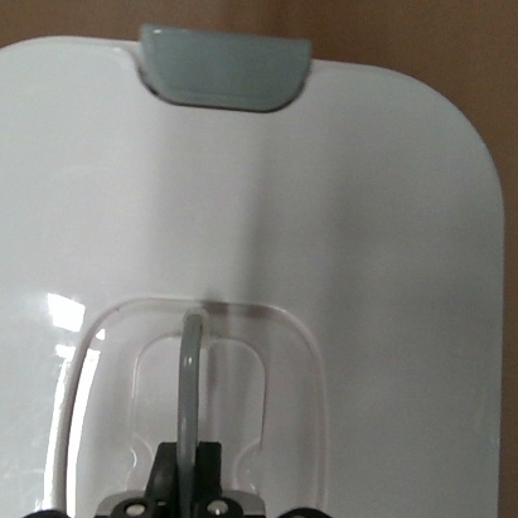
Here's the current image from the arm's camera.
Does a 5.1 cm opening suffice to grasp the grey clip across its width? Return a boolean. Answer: True
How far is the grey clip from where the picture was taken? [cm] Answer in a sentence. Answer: The grey clip sits about 22 cm away.
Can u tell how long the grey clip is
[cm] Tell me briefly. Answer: Around 7 cm long.
